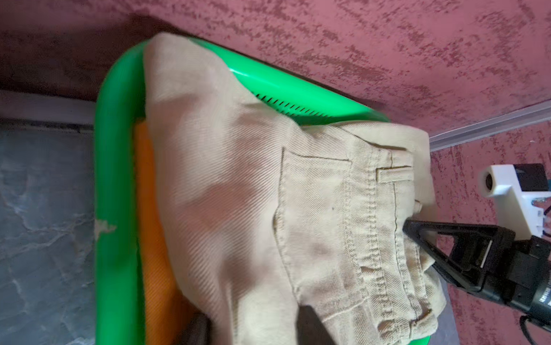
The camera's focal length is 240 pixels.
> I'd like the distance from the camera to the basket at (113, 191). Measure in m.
0.110 m.
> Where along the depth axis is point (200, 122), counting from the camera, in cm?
12.1 cm.
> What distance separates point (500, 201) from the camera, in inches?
12.3 in.
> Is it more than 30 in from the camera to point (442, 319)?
Nope.
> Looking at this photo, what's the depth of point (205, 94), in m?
0.131 m.
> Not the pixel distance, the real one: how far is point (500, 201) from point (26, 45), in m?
0.470 m.
